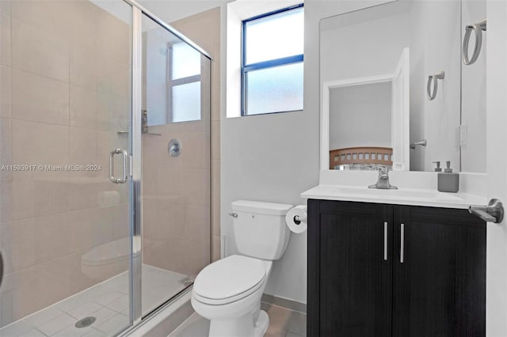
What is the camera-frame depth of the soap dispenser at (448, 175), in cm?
129.8
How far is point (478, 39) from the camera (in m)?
1.01
